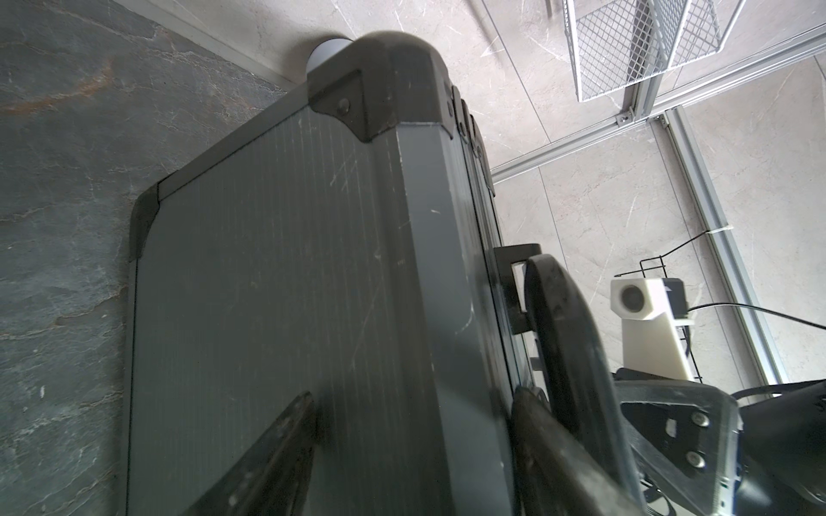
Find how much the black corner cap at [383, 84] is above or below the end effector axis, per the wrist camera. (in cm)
up 9.0 cm

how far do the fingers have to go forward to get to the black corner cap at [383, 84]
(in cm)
~4.4 cm

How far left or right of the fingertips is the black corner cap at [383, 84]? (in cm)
left 0.9 cm

